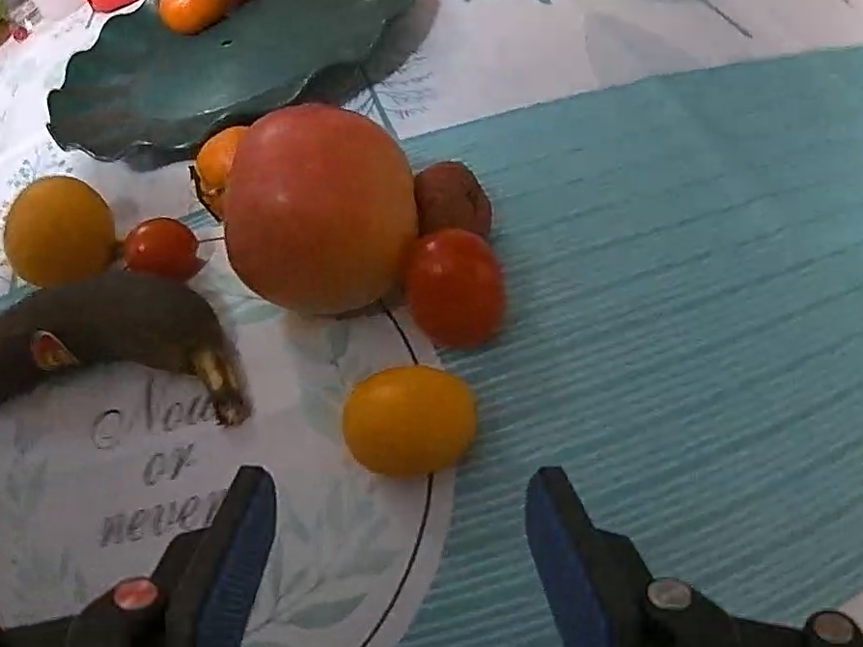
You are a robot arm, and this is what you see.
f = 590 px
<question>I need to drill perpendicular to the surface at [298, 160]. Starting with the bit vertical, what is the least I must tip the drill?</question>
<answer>18 degrees.</answer>
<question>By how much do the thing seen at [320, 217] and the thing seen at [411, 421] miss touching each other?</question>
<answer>2.7 cm.</answer>
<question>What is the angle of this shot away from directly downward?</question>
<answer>32 degrees.</answer>
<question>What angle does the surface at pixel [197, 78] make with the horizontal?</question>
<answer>0 degrees.</answer>
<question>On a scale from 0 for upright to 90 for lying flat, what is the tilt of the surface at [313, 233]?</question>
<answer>43 degrees.</answer>
